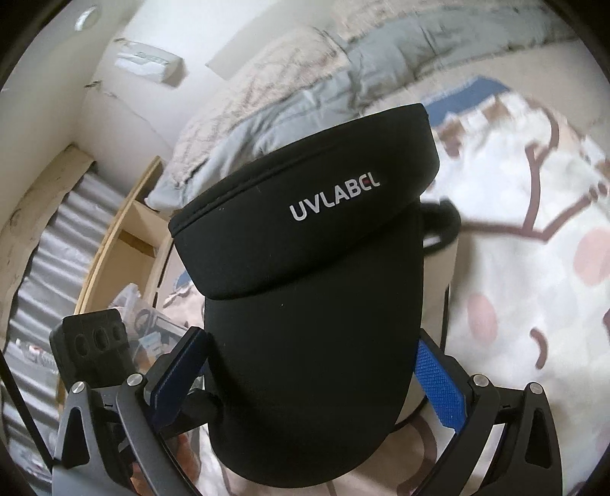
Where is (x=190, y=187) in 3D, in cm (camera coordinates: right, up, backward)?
(-37.9, 23.8, -67.2)

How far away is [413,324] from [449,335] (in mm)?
108

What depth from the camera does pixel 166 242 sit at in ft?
3.178

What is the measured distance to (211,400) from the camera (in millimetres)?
96

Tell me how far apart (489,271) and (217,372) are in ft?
0.726

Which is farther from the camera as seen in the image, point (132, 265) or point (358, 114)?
point (132, 265)

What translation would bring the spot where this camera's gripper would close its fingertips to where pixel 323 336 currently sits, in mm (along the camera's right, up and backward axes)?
(6, 6, 36)

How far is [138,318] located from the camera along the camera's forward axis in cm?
33.6

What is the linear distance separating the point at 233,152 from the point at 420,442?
2.293 feet

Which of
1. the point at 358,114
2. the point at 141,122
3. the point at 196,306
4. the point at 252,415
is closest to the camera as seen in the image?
the point at 252,415

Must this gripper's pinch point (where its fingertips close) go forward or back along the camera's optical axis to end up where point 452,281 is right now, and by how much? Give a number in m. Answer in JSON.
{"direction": "forward", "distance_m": 0.057}

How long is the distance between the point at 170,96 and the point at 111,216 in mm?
712

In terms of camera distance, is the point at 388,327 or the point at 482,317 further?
the point at 482,317

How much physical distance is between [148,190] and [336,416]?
1352 mm

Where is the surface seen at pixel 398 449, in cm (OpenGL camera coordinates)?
(8.0, -16.4, -14.4)

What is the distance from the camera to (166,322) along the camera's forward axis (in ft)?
1.313

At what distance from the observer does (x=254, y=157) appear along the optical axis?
0.607m

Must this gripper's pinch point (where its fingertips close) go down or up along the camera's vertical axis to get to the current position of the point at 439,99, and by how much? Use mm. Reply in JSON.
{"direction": "up", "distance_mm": 316}

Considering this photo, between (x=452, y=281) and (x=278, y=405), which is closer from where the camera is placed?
(x=278, y=405)

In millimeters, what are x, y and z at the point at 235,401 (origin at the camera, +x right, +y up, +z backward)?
(-34, -67, -94)

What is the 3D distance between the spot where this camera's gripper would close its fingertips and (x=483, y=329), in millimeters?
147

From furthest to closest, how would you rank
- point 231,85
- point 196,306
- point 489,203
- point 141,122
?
1. point 141,122
2. point 231,85
3. point 196,306
4. point 489,203

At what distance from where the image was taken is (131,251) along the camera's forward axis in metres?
0.974

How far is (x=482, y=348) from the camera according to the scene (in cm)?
14.1

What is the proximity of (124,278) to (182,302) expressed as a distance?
0.660 m

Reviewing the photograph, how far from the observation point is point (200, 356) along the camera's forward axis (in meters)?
0.094

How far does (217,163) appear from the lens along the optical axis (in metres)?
0.601
